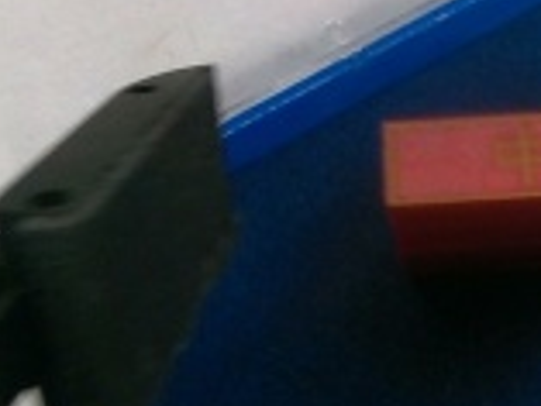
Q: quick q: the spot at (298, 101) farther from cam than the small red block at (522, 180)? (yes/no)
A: yes
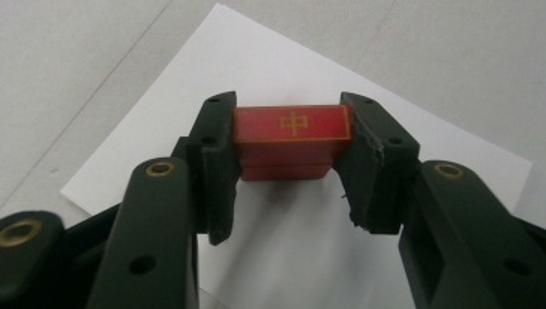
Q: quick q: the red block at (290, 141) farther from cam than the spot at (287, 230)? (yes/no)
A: no
